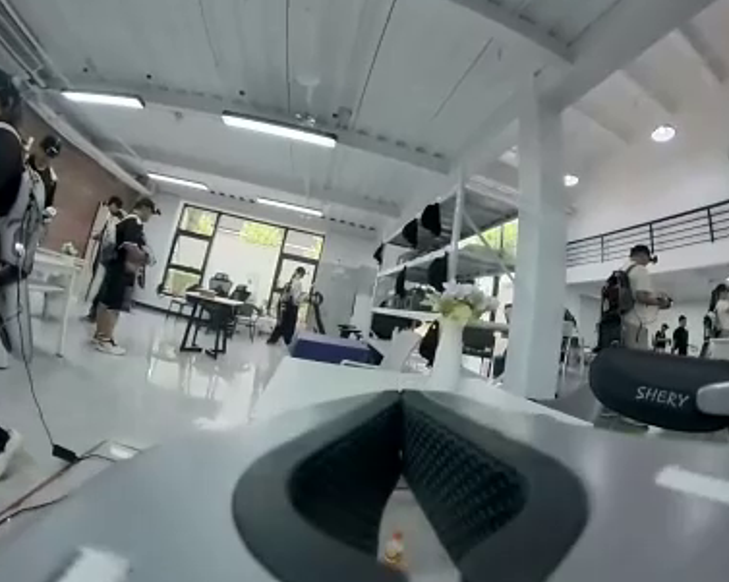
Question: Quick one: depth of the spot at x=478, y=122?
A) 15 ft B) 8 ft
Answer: B

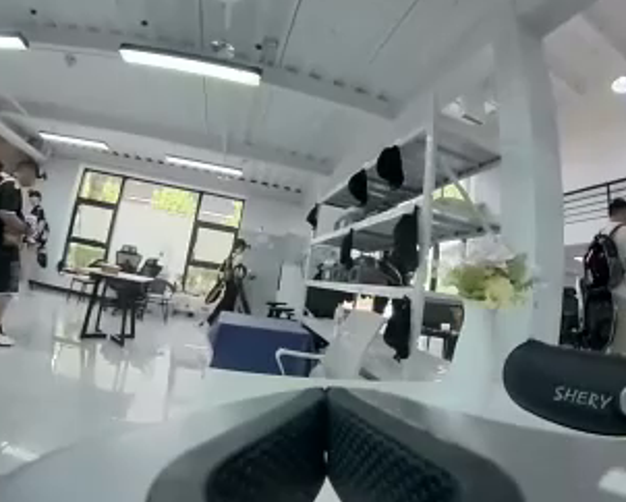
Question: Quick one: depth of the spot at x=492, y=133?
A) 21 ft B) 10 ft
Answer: B

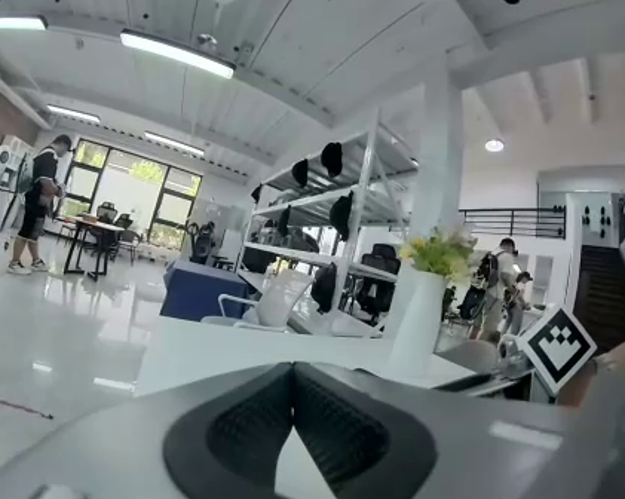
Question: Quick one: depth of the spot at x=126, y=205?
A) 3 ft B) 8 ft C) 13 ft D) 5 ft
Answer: C

